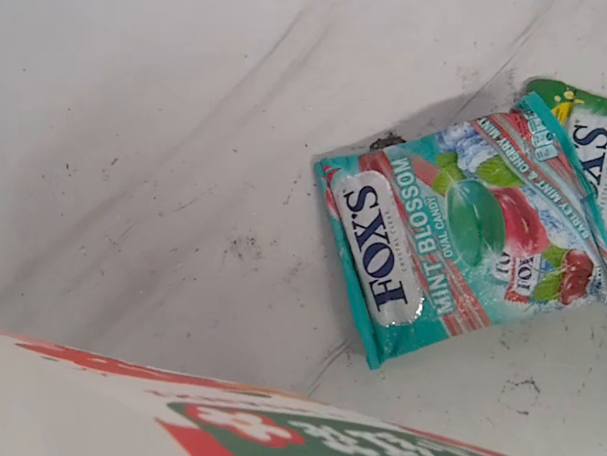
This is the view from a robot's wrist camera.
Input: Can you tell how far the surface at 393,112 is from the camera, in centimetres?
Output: 46.4 cm
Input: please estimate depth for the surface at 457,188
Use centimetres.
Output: 41.1 cm
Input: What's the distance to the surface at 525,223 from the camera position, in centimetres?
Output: 40.6 cm
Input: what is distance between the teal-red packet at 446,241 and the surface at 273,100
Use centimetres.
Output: 15.1 cm
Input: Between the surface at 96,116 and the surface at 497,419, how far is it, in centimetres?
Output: 33.2 cm
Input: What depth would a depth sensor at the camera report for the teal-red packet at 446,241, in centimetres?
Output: 40.4 cm
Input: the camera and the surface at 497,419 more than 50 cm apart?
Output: no
